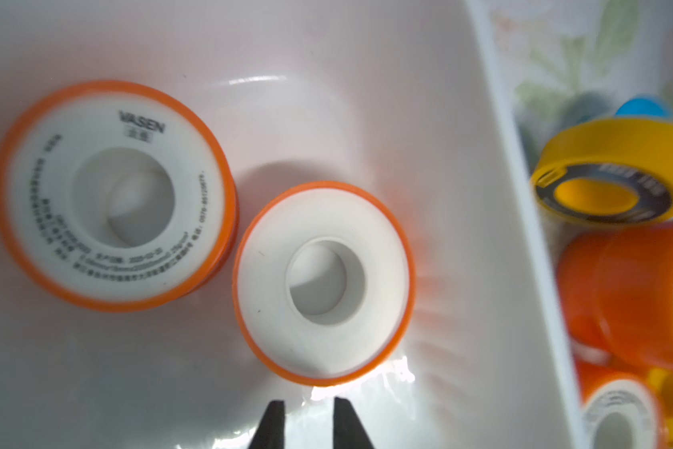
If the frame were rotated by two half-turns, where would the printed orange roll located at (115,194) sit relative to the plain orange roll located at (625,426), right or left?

Left

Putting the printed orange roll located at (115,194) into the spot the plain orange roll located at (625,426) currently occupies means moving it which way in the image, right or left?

Right

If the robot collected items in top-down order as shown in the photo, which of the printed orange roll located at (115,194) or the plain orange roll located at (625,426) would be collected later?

The plain orange roll

